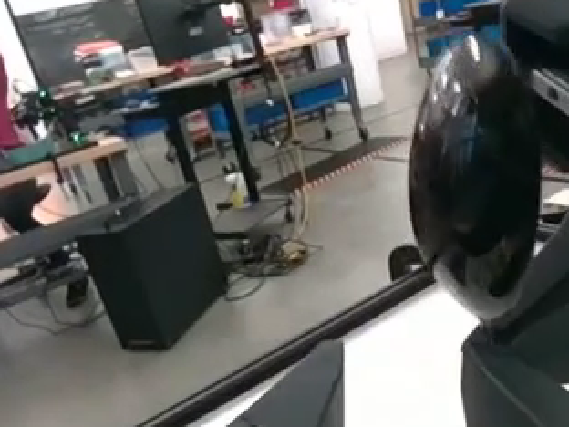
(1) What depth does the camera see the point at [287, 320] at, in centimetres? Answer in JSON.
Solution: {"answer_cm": 264.9}
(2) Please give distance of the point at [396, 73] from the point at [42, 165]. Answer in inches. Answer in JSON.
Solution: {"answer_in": 189.3}
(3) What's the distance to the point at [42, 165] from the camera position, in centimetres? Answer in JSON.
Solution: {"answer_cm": 277.1}
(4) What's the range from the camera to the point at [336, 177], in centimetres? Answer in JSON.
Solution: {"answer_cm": 464.1}
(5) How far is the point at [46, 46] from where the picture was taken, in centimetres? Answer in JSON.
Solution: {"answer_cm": 542.4}
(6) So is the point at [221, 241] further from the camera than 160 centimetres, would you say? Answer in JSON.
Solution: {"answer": true}
